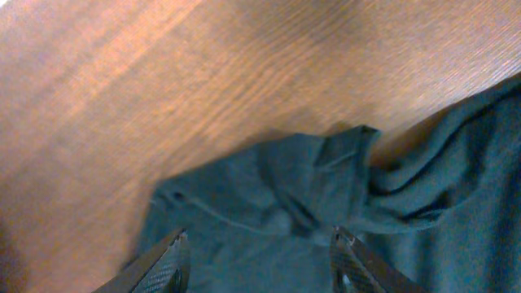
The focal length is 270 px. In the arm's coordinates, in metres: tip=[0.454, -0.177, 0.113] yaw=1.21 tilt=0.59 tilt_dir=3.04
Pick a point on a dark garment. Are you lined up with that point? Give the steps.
Dark garment: pixel (259, 203)
Where the gripper would land: (283, 207)
Gap right in the image ≈ -0.020 m
Gap up in the image ≈ 0.002 m
Image right, in the arm's axes = (cos(yaw), sin(yaw)) = (cos(1.21), sin(1.21)) = (0.353, 0.936)
Image up, in the arm's axes = (-sin(yaw), cos(yaw)) = (-0.936, 0.353)
Move = gap right * image right + gap up * image up = -0.020 * (0.353, 0.936) + 0.002 * (-0.936, 0.353) = (-0.009, -0.018) m
Target = tip + move = (0.454, -0.177) + (-0.009, -0.018) = (0.445, -0.195) m
Length of the move = sqrt((-0.009)^2 + (-0.018)^2) = 0.02012 m
Lined up (within 0.02 m)? 0.02012 >= 0.02, so no
